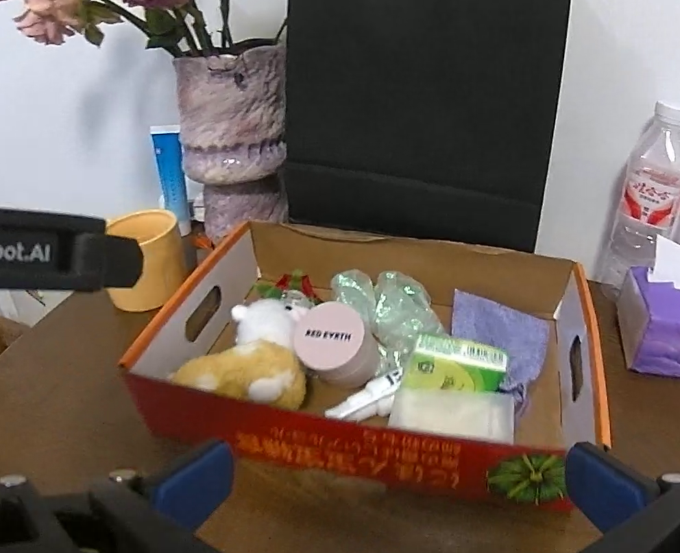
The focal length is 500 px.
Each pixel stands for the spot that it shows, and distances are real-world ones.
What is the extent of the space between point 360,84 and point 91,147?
0.58 meters

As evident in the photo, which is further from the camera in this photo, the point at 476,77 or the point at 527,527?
the point at 476,77

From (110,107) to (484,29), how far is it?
612 mm

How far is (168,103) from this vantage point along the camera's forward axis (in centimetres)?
68.3

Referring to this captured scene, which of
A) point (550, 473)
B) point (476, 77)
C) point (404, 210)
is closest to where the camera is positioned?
point (550, 473)

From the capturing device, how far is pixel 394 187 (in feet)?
1.54

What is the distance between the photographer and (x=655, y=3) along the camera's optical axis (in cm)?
37.6

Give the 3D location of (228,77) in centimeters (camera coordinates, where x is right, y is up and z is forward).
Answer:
(-11.7, 20.4, 48.8)

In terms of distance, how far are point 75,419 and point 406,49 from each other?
419mm

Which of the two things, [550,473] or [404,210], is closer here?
[550,473]

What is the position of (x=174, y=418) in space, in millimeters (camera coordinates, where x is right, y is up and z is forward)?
(-121, -99, 345)

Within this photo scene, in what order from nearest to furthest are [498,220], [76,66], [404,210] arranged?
[498,220] < [404,210] < [76,66]

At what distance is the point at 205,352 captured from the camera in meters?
0.44

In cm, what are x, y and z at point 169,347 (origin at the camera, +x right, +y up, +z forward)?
(-13.7, -5.4, 39.0)

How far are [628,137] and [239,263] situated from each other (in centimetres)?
42.0

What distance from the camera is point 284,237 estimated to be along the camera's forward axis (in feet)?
1.67

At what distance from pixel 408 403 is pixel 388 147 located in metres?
0.23

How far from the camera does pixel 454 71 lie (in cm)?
39.4

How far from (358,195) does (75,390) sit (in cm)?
32.3

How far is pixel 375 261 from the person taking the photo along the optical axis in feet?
1.61

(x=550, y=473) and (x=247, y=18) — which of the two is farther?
(x=247, y=18)

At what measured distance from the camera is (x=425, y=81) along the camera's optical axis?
1.344 ft

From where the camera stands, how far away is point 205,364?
35.6 cm
